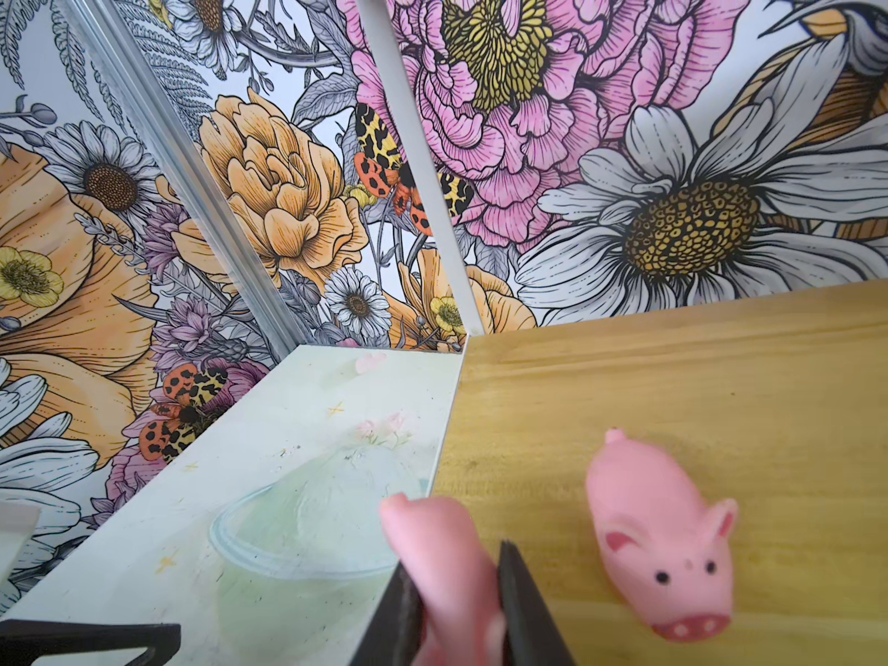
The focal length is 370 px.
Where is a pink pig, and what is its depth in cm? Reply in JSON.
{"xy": [438, 536], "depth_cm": 8.1}
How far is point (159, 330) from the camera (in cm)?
53.8
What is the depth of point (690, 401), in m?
0.150
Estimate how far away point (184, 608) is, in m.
0.330
